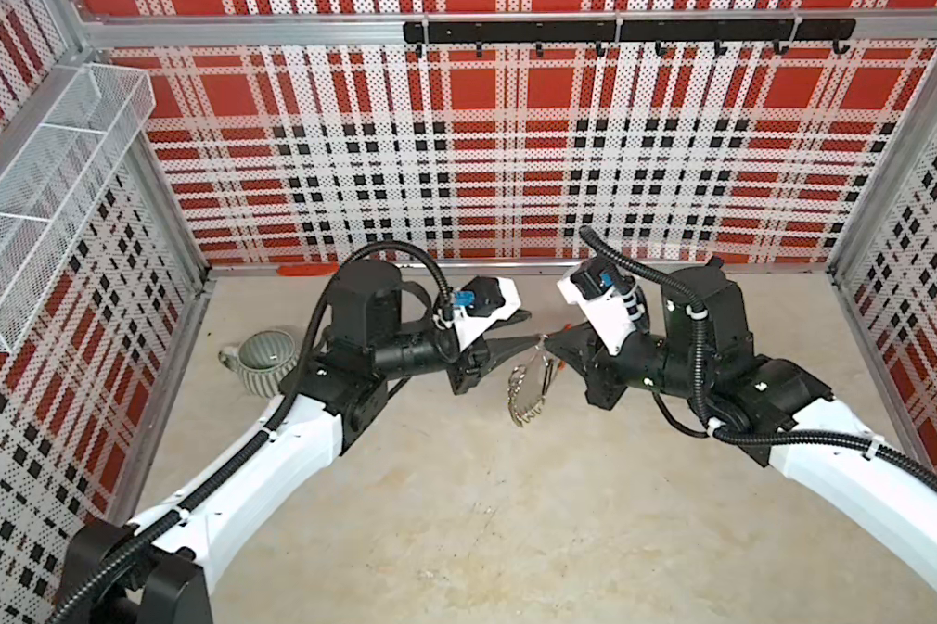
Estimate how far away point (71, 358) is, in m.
0.928
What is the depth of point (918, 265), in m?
1.074
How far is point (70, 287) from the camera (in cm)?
92.6
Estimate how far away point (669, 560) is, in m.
0.895
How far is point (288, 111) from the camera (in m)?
1.046
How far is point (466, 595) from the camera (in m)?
0.866
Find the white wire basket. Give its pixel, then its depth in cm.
(102, 115), 91.9 cm
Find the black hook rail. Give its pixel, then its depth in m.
(538, 35), 0.910 m
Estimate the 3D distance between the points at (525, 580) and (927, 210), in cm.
82.6
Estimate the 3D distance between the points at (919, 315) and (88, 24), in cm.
127.4
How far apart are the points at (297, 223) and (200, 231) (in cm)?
17.5
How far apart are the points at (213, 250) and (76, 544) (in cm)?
91.1
